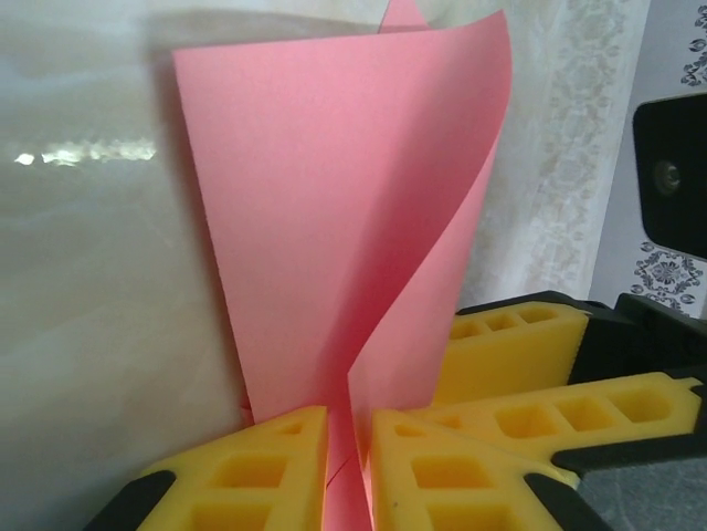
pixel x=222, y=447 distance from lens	2.8 inches
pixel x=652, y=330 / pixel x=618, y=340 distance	0.3 inches
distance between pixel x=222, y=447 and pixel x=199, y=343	0.7 inches
